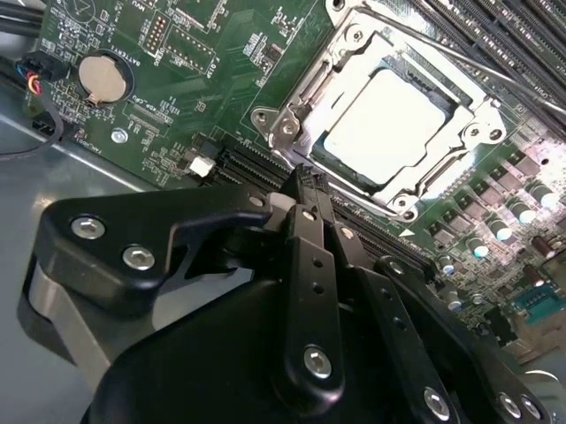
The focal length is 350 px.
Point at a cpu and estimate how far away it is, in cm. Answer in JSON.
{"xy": [389, 123], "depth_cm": 15.3}
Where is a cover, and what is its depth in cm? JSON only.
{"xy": [359, 68], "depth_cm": 14.2}
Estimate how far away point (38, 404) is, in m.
0.26
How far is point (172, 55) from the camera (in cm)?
14.8
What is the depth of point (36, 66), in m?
0.14
